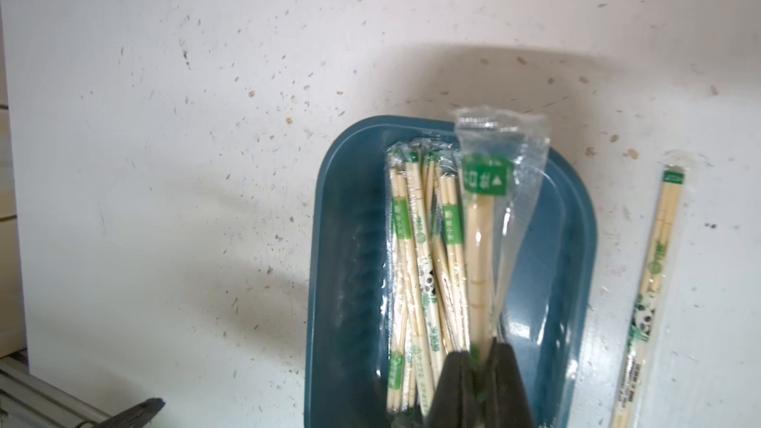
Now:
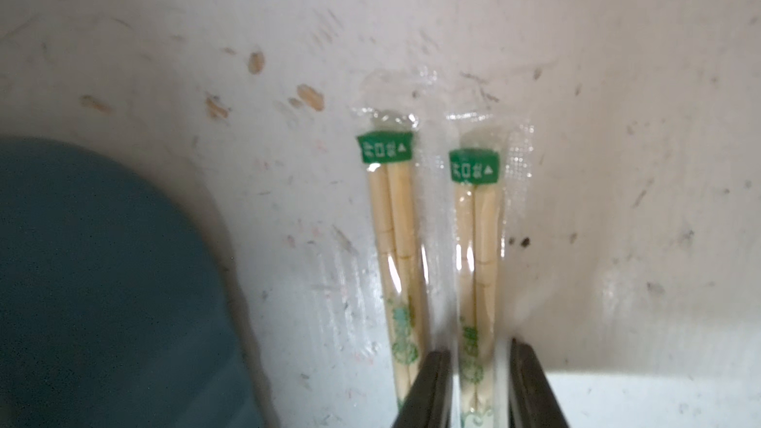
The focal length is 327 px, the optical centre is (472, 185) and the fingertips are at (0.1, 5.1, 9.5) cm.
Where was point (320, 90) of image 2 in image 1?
[638, 151]
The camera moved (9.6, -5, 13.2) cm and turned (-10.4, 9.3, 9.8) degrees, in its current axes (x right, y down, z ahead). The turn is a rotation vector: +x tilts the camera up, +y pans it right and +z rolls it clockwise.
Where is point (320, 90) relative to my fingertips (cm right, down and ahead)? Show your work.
Same point in image 1: (638, 151)
Lens distortion: small
Without the rotation = (638, 151) rotated by (10.4, -9.3, -9.8) degrees = (569, 70)
Shift in x = 569 − 320 = 249 px
Pixels from centre = 569 − 472 = 97 px
Depth = (focal length × move right − pixels from centre × move ahead) / shift = (327 × 9.6 − 97 × 13.2) / 249 = (3139.2 − 1280.4) / 249 = 1858.8 / 249 = 7.5 cm
Right of the camera ≈ -3.5 cm
Down from the camera ≈ -2.0 cm
Offset = (right, down, depth) − fingertips = (-3.5, -2.0, 7.5) − (0.1, 5.1, 9.5) = (-3.6, -7.1, -2.0) cm
If I closed now, would that point be between the fingertips? no
